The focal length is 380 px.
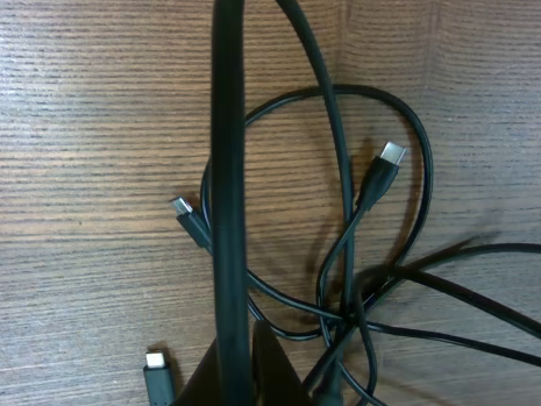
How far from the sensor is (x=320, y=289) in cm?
16.5

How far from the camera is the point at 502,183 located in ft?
0.561

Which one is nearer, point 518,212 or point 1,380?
point 1,380

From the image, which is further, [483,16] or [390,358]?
[390,358]

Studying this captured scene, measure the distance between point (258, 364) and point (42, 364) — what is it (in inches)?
5.37

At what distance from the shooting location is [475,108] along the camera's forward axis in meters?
0.159

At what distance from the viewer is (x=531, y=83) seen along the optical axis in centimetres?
16.1

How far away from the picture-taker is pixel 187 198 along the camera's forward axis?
149 millimetres

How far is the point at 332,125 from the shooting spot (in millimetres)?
149

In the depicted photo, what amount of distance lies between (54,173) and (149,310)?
0.067 m

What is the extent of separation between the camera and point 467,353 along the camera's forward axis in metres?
0.194

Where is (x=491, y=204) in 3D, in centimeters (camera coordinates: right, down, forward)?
(9.8, 0.1, 17.3)

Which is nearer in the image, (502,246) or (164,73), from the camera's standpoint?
(164,73)

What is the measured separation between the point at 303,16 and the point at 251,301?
0.114 m

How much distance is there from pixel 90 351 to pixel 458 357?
0.177m

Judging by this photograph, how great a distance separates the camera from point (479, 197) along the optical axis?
17.1 cm

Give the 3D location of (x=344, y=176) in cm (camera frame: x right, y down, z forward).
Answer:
(3.0, -1.1, 15.4)

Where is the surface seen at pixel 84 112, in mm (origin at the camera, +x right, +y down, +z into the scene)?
(-68, -33, 134)

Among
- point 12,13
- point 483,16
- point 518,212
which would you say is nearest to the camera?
point 12,13

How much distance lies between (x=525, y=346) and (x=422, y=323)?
0.203ft

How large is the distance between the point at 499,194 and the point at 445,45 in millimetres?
70

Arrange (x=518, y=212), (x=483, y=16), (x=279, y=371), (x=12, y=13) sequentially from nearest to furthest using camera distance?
(x=279, y=371), (x=12, y=13), (x=483, y=16), (x=518, y=212)

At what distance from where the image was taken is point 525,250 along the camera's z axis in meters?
0.181
